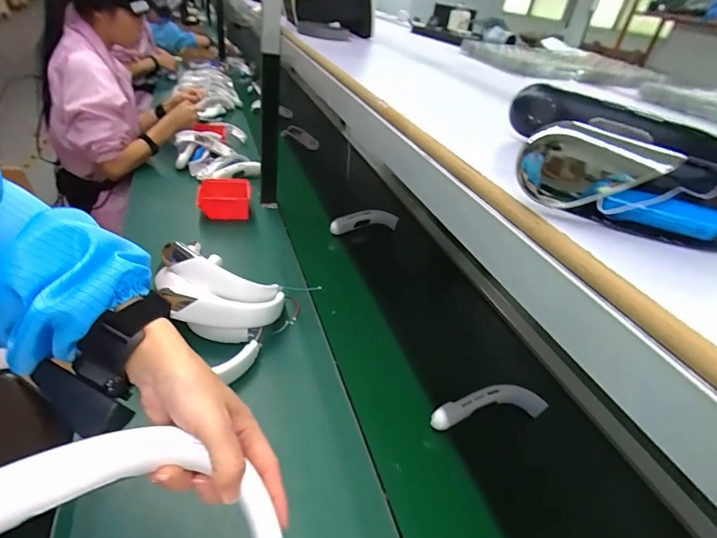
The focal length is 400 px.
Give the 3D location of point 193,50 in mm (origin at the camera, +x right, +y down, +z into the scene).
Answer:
(-930, -1232, 2266)

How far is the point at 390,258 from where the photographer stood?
46.70 inches

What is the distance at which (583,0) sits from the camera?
1236 mm

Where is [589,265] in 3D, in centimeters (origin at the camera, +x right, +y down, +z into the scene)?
(13.1, -0.2, 22.9)

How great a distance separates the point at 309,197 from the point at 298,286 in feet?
2.878

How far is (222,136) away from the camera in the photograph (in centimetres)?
137.1

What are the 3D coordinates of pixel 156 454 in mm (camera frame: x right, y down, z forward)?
(-128, 118, 255)

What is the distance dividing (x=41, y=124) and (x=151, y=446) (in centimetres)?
141.5

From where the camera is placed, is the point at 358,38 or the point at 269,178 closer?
the point at 358,38

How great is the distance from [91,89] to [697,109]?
1.343m

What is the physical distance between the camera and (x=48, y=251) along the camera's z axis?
0.272 m

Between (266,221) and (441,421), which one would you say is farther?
(266,221)

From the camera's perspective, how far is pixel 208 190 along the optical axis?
41.97 inches

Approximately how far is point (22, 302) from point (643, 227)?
15.78 inches

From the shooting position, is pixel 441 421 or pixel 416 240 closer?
pixel 441 421

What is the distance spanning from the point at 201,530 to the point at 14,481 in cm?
33.6

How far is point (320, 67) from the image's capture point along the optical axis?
2.160 feet

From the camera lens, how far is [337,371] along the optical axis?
70.3 centimetres

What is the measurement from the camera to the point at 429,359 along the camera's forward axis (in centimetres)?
116.8

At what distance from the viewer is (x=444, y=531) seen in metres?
0.546

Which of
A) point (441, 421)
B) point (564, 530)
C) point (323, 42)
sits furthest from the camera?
point (323, 42)

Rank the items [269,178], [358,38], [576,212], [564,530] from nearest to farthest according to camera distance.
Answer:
[576,212] → [564,530] → [358,38] → [269,178]

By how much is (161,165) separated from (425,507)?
1.233 metres
